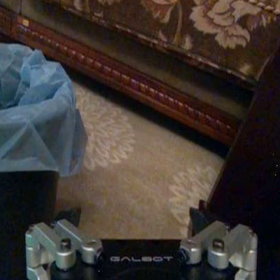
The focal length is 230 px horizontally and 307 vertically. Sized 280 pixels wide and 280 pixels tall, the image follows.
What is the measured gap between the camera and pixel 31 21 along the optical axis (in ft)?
3.04

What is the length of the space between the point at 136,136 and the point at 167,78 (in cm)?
20.7

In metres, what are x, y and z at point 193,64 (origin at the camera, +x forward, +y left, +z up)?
(0.765, -0.175, 0.186)

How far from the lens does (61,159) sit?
327 millimetres

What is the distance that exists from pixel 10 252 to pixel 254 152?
496 millimetres

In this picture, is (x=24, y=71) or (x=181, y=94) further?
(x=181, y=94)

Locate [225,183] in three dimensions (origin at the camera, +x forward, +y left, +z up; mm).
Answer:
(554, -199, -76)

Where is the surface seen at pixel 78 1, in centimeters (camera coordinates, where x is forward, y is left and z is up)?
(77.9, 21.8, 36.6)

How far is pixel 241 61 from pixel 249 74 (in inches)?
1.50

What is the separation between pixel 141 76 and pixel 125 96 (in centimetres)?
22.1

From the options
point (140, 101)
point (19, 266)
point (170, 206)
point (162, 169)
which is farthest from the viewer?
point (140, 101)

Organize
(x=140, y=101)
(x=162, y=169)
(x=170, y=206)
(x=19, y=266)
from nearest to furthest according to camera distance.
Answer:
(x=19, y=266) → (x=170, y=206) → (x=162, y=169) → (x=140, y=101)

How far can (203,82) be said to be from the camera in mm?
856

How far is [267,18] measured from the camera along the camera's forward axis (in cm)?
69.5

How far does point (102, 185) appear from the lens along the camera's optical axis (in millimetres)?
654

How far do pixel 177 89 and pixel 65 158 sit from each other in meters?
0.64

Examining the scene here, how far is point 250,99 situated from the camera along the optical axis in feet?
2.75

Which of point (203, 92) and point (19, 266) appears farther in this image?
point (203, 92)

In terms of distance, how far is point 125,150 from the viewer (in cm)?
80.5

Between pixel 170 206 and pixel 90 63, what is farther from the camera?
pixel 90 63

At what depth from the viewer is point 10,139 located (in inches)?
10.51

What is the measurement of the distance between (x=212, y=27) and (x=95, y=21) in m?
0.40

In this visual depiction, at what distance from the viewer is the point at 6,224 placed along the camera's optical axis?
32.4cm
